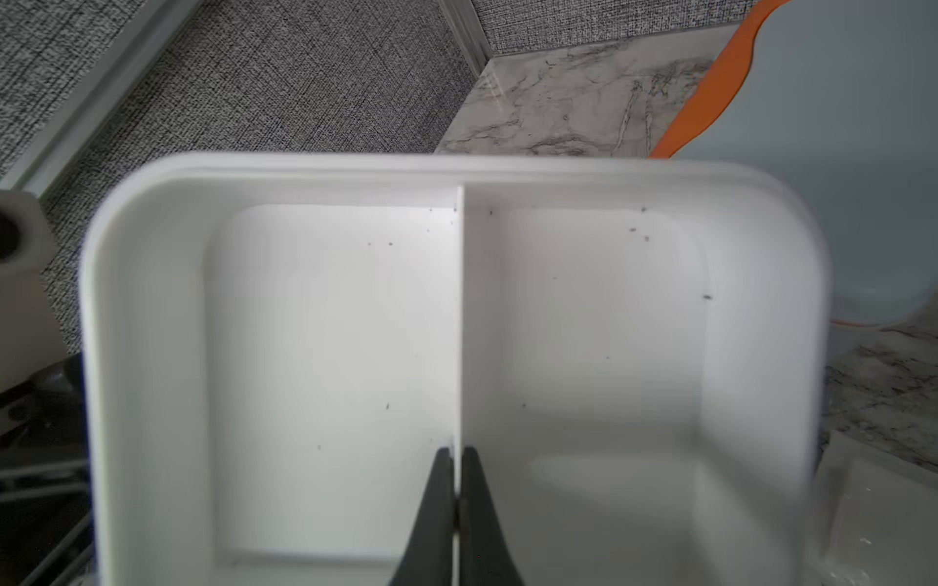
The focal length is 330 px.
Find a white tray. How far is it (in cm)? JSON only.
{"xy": [337, 314], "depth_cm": 9.8}
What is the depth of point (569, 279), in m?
0.096
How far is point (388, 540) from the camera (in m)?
0.104
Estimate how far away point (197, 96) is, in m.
0.445
